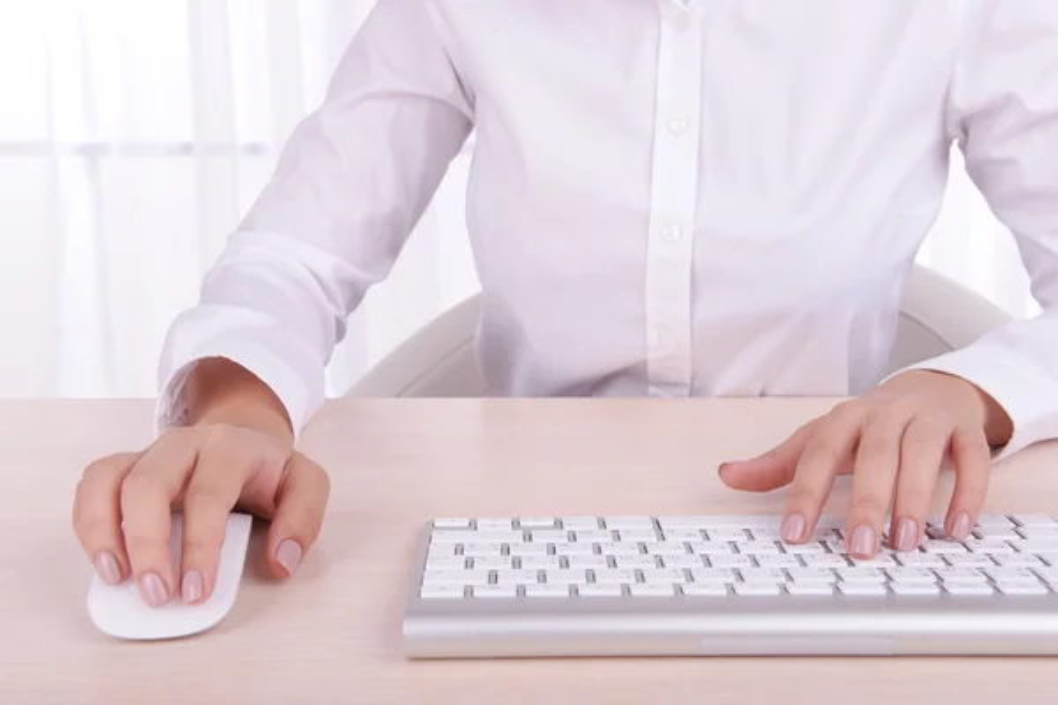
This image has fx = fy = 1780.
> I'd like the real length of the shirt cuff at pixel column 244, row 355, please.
111 mm
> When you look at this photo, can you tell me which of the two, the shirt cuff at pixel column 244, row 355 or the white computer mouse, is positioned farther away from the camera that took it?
the shirt cuff
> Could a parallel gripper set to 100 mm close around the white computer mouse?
yes
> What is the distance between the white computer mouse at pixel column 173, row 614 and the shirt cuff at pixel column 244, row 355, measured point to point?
378 mm
